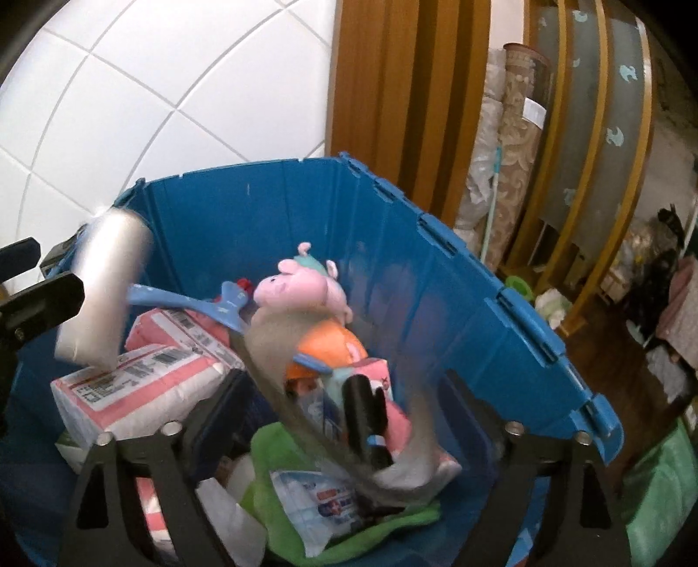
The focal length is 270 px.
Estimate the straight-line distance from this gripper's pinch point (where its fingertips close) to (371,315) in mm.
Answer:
248

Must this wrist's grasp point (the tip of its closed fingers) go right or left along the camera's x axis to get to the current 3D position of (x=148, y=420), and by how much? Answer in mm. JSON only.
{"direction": "left", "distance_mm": 108}

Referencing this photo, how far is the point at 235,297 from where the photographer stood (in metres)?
0.39

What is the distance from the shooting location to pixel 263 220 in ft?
1.59

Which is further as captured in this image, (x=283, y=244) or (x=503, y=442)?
(x=283, y=244)

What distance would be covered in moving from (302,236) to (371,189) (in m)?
0.22

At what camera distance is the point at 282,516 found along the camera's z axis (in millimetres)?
138

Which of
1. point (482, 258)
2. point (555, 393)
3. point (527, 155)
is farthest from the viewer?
point (482, 258)

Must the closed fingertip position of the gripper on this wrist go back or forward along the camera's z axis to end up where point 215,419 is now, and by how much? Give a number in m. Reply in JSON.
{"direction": "back", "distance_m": 0.057}

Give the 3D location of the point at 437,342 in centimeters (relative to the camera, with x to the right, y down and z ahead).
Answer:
(8.6, 4.1, 23.4)

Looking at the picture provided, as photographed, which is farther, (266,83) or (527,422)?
(266,83)

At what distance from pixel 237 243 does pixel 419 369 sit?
0.41 metres

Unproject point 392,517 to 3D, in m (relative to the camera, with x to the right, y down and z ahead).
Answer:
(0.038, 0.171, 0.155)

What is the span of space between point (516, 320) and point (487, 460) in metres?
0.12

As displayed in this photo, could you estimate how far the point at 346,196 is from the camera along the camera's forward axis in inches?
16.87

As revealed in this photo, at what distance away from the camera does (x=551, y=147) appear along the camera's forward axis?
72.6 cm

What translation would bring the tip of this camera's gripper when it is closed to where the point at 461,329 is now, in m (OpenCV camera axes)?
(0.094, -0.011, 0.073)

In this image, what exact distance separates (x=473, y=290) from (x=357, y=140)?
0.62 metres

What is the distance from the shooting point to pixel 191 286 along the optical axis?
51.1 centimetres

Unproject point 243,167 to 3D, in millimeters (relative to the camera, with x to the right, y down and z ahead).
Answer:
(-179, -233, 419)

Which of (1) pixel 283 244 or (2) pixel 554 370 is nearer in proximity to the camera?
(2) pixel 554 370

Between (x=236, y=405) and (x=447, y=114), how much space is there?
0.85 meters

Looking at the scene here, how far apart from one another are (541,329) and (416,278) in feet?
0.46

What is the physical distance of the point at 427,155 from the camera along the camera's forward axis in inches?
27.28

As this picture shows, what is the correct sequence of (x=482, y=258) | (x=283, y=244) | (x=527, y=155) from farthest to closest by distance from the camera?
1. (x=482, y=258)
2. (x=527, y=155)
3. (x=283, y=244)

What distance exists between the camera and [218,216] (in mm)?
454

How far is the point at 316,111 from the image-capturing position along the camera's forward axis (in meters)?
0.64
